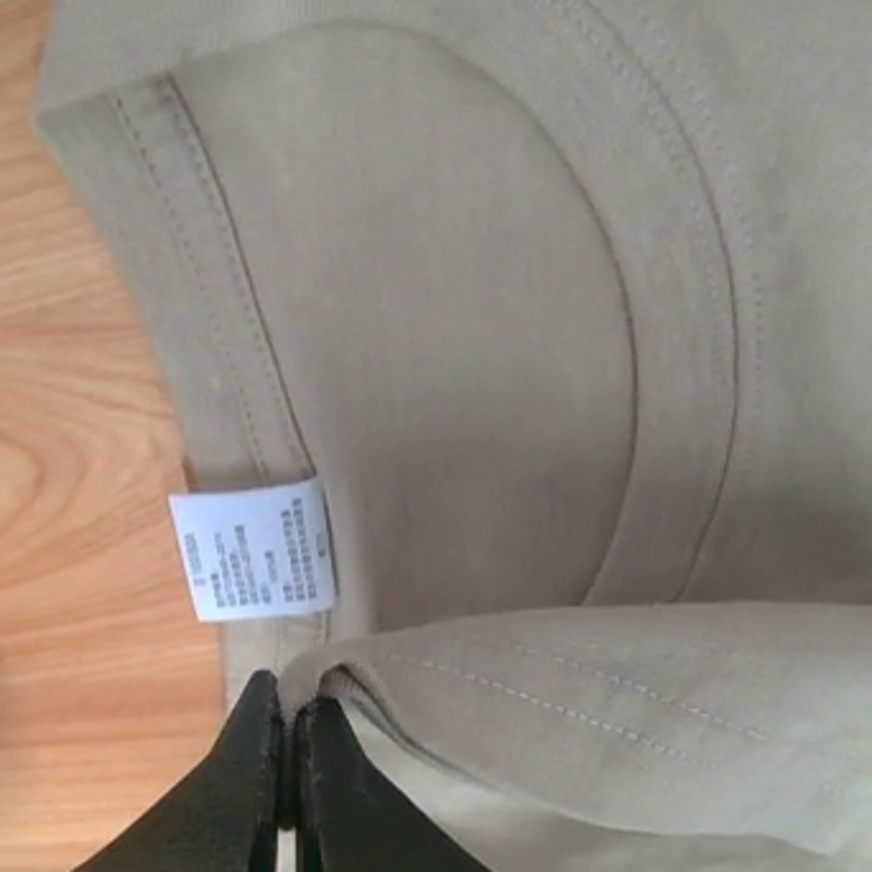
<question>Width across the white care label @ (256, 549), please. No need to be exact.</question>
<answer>About 3 cm, judging by the image.</answer>
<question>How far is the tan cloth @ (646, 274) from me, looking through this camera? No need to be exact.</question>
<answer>17 cm or so.</answer>
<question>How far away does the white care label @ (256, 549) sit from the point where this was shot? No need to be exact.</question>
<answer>Estimated at 21 cm.</answer>
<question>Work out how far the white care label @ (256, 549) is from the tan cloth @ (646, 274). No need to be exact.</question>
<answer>approx 9 cm</answer>
